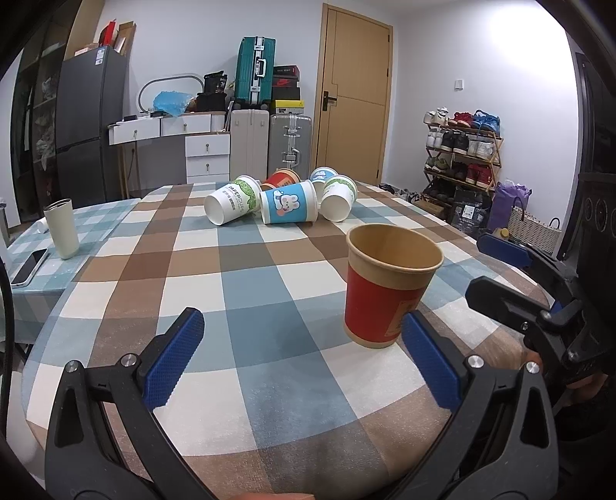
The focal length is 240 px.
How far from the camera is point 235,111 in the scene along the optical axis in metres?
1.53

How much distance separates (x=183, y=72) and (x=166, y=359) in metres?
2.38

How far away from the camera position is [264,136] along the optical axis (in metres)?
1.69

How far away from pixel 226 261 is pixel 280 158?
5.535 ft

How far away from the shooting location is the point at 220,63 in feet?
5.30

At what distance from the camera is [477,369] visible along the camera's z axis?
5.7 cm

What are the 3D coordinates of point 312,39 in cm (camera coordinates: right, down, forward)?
(10.5, -211.7, 178.2)

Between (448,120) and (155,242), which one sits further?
(448,120)

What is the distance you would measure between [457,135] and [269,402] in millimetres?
2082

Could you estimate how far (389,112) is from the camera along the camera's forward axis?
2.48 meters

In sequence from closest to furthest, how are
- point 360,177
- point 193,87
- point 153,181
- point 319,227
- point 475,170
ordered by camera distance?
point 319,227 < point 475,170 < point 193,87 < point 153,181 < point 360,177

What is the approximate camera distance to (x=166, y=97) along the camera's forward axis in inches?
52.27

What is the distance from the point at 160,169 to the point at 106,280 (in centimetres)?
207.9

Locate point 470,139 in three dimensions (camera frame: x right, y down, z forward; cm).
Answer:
(134.7, -82.6, 140.4)

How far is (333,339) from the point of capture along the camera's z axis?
0.600 feet

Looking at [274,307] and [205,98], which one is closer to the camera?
[274,307]

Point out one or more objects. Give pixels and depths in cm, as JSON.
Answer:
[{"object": "checked table", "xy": [270, 277], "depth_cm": 25.6}, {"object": "close red cup", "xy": [389, 285], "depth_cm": 13.9}]

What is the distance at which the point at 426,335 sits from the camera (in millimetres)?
85
